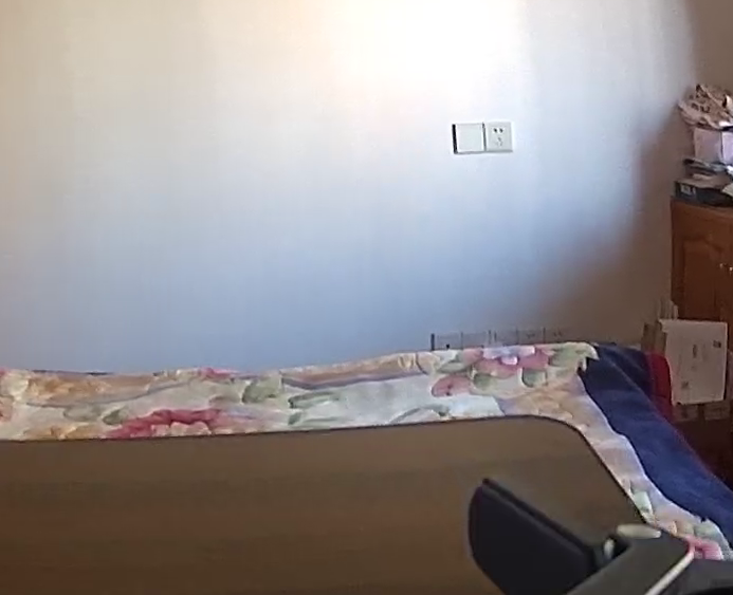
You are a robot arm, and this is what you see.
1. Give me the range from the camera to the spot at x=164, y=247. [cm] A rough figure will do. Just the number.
218
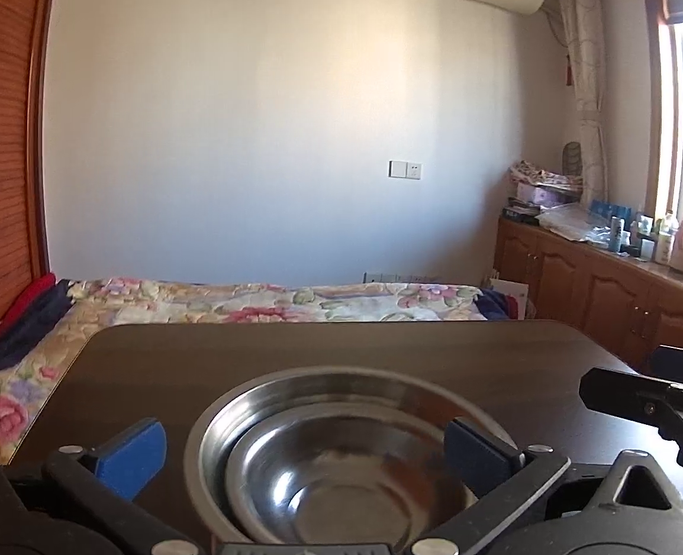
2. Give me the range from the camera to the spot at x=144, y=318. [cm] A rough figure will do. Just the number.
113
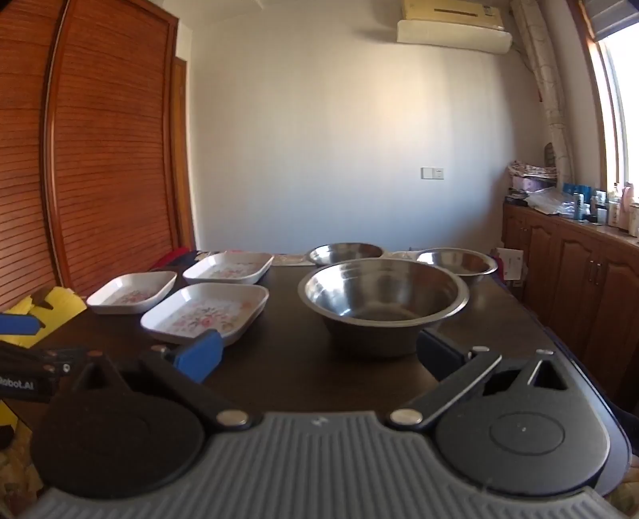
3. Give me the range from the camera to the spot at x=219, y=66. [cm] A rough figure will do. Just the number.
194
